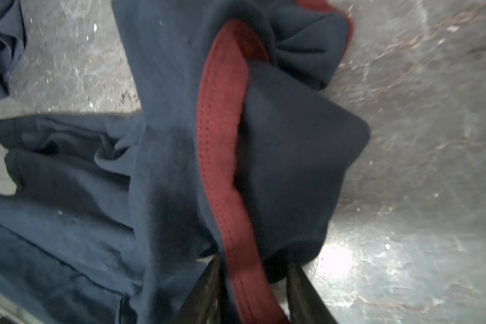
The navy cloth at <105, 228> lies ahead of the gripper tips, along the gripper axis, by 7.4 cm.
Relative to my fingers, the navy cloth at <105, 228> is on my left.
